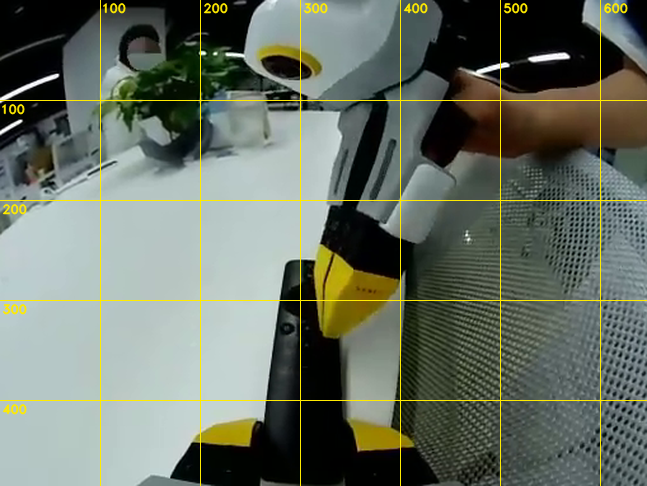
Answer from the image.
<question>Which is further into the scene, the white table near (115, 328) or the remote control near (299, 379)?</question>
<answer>white table</answer>
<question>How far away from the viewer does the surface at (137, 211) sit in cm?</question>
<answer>33.1</answer>
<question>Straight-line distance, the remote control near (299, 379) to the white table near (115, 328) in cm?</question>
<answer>15.7</answer>
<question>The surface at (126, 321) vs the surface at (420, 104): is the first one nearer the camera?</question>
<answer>no</answer>
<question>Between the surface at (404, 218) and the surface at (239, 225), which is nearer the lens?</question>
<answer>surface at (404, 218)</answer>
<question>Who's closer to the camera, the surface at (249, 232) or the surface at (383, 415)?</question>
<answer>surface at (383, 415)</answer>
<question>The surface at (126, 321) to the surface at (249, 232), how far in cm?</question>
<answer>15.0</answer>
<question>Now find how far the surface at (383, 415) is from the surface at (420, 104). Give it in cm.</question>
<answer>14.3</answer>
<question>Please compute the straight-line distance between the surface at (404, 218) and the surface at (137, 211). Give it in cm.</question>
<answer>38.5</answer>
